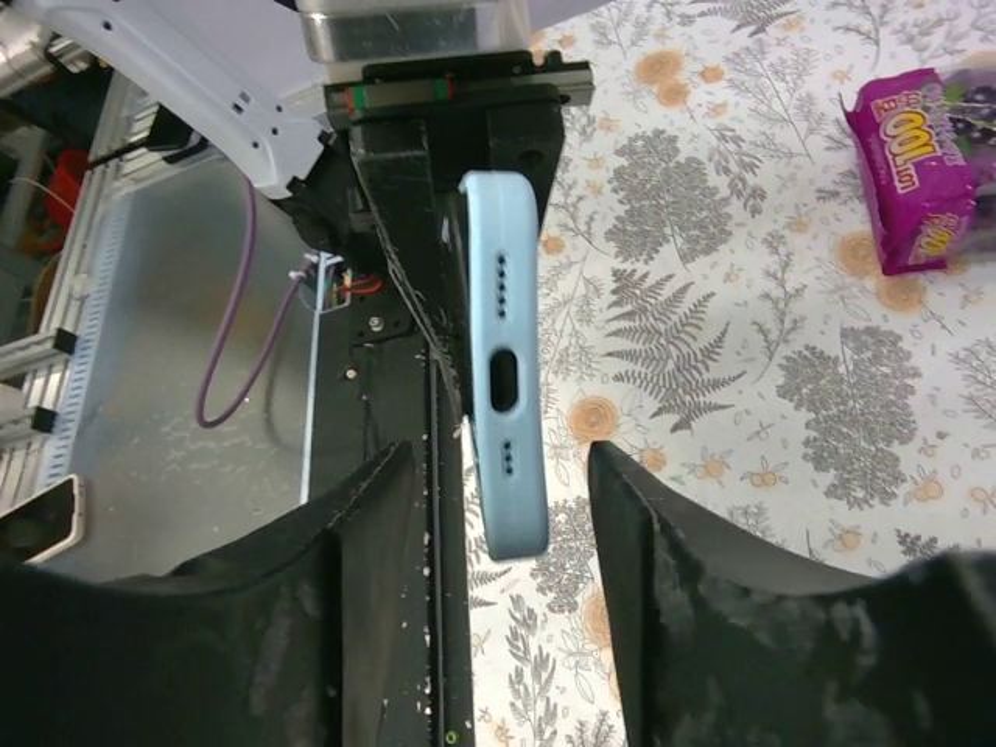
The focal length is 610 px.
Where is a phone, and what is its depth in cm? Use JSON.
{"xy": [42, 528], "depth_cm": 65.3}
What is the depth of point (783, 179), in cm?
49.9
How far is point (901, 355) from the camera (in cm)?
41.7
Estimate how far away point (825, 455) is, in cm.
41.2
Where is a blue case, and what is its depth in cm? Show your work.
Position in the image: (503, 224)
Edges: (498, 173), (515, 557)
Apparent size = √((515 − 498)² + (557 − 173)²) = 384 px
Actual size ≈ 7.2 cm
Depth = focal length × actual size ÷ apparent size = 610 × 7.2 ÷ 384 = 11.4 cm
